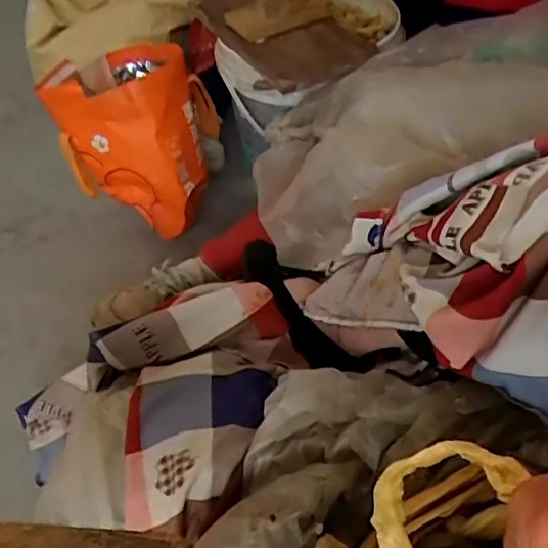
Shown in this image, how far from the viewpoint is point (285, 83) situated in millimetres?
843

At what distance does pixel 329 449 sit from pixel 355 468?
0.031 m

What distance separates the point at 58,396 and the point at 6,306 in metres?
0.349

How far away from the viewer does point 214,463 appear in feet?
1.845

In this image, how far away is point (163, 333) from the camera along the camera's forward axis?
665 mm

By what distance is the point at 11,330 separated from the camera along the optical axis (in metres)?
1.000

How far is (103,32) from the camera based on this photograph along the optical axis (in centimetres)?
123.7

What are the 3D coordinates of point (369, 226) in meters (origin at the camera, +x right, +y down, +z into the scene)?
(0.108, -0.054, 0.668)

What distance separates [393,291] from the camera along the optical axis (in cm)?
63.5

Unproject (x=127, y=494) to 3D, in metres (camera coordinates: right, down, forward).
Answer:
(-0.145, 0.218, 0.586)

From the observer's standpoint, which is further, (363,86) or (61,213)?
(61,213)

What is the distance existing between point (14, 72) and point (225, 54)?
2.760 ft

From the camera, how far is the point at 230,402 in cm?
62.6

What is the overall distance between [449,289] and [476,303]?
1.40 inches

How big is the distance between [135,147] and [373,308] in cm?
52.0

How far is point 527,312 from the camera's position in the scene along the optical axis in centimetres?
46.5

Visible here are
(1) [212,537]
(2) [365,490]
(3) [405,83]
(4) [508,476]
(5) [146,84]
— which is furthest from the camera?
(5) [146,84]

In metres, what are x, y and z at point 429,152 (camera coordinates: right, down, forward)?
(0.177, -0.138, 0.672)

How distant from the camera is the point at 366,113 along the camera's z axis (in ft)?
2.479

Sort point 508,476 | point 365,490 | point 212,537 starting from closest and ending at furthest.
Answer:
1. point 508,476
2. point 212,537
3. point 365,490

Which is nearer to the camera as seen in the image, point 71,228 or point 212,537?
point 212,537

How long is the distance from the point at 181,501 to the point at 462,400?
29.7 cm

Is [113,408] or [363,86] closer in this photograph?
[113,408]
